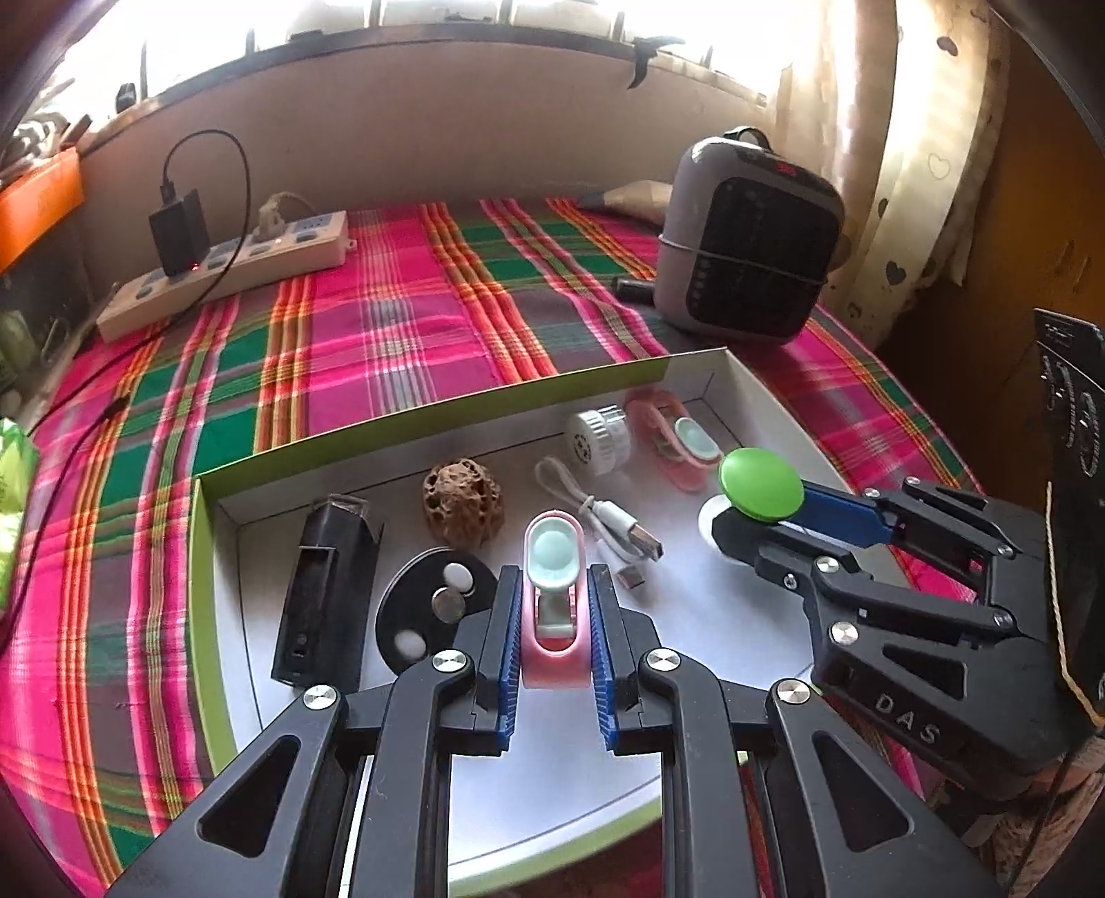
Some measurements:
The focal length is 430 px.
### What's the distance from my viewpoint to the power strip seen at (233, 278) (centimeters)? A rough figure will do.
Around 24 cm.

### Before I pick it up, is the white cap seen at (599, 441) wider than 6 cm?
No.

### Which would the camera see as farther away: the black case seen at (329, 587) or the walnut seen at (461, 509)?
The walnut.

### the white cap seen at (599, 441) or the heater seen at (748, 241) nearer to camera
The white cap.

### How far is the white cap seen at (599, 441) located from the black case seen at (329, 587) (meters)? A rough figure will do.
Around 0.11 m.

